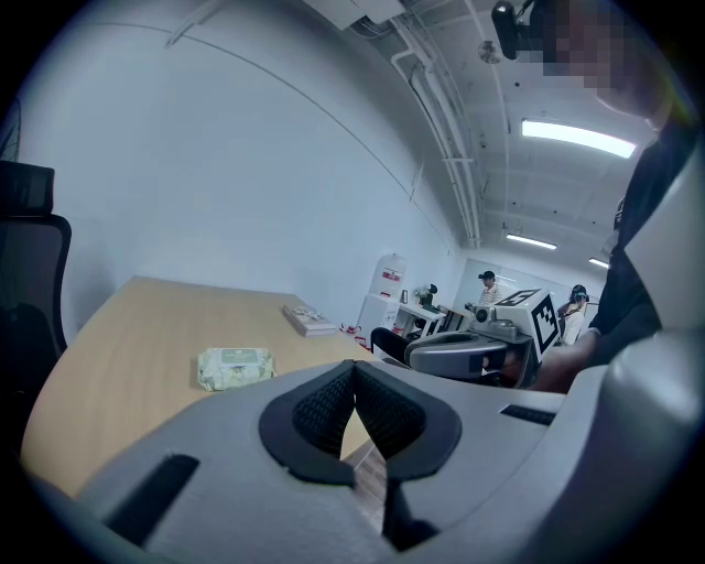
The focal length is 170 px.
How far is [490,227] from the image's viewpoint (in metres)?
4.046

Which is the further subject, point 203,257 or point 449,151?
point 449,151

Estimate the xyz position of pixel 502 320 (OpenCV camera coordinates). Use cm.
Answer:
(18.5, 5.0, 16.1)

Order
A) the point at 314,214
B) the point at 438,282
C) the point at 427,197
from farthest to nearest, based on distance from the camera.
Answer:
the point at 438,282 → the point at 427,197 → the point at 314,214

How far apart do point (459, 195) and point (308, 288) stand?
9.149 ft

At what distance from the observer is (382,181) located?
154.7 cm

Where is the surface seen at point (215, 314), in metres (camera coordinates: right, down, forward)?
(-0.557, 0.144, 0.558)

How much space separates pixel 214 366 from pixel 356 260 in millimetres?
1401

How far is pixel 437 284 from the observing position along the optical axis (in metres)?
3.587

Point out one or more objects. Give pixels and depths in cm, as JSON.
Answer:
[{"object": "pack", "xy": [236, 367], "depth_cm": 30.3}]

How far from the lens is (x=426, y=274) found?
2951 mm

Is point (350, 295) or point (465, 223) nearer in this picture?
point (350, 295)

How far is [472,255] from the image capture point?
4.383 m

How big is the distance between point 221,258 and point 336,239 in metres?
0.852

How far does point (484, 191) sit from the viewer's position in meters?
2.885

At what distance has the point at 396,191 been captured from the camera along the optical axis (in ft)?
5.677

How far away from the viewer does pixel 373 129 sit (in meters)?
1.276

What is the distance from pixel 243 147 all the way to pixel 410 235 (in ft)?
6.711
